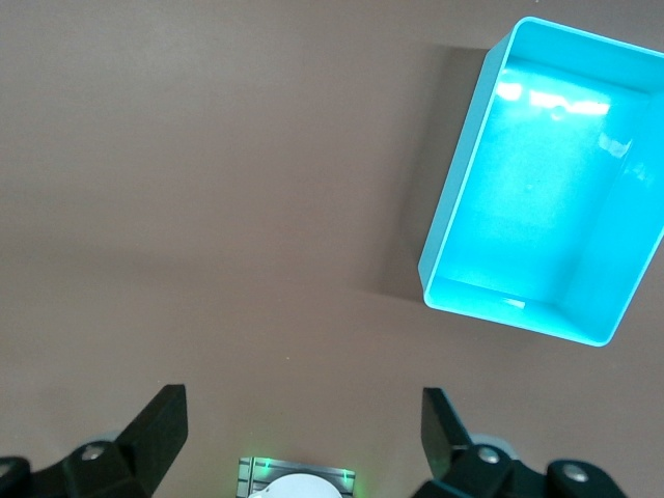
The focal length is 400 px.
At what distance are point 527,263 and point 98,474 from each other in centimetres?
57.9

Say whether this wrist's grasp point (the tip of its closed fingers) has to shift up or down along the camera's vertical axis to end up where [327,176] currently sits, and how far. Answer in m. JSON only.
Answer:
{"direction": "up", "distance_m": 0.159}

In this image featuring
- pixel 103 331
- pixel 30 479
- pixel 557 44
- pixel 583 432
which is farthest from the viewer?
pixel 583 432

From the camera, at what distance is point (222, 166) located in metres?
0.536

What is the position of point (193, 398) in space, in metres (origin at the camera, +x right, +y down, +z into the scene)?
(-0.224, 0.236, 0.636)

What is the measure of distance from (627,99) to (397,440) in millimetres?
590

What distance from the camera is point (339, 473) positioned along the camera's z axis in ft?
2.212

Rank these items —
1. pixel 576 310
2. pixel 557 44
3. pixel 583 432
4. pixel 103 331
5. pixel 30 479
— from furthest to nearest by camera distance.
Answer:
pixel 583 432 → pixel 103 331 → pixel 576 310 → pixel 557 44 → pixel 30 479

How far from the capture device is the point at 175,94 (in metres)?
0.511

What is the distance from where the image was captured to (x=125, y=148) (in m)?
0.530

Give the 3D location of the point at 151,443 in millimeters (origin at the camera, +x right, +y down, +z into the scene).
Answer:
(-56, 59, 121)

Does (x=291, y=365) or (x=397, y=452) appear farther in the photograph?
(x=397, y=452)

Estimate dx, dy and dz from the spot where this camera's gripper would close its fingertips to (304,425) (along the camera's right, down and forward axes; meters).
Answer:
(-0.038, 0.224, 0.484)

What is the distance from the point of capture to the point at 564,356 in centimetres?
61.0

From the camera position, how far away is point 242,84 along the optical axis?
50.8 cm

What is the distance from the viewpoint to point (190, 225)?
558 millimetres

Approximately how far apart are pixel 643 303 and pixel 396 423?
0.413m

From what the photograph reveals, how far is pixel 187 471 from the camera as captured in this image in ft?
2.216

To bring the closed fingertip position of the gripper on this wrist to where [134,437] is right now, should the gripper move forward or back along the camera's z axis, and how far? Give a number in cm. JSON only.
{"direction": "back", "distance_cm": 5.0}

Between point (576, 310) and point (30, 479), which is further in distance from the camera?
point (576, 310)

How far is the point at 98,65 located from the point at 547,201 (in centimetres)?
61.4

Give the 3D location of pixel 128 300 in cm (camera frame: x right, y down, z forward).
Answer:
(-30.5, 7.3, 59.0)

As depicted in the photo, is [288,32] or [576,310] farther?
[576,310]

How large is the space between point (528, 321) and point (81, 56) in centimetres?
65.3

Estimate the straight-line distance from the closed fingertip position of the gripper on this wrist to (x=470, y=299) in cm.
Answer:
41.5

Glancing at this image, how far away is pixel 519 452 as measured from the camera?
0.659 m

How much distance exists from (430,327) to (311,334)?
17.7cm
